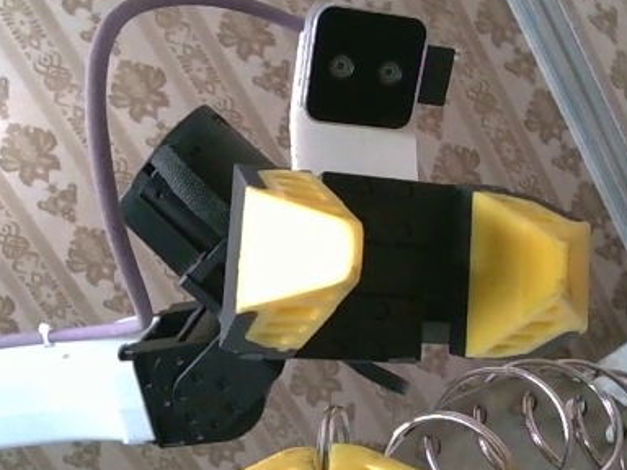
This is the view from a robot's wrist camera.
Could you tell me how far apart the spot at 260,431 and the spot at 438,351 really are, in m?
0.247
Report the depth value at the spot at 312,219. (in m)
0.160
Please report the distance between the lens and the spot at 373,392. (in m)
0.810
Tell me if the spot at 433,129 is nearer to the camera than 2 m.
yep
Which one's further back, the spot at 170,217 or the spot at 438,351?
spot at 438,351
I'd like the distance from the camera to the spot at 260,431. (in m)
0.792
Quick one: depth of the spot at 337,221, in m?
0.156
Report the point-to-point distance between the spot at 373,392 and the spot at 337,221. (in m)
0.689
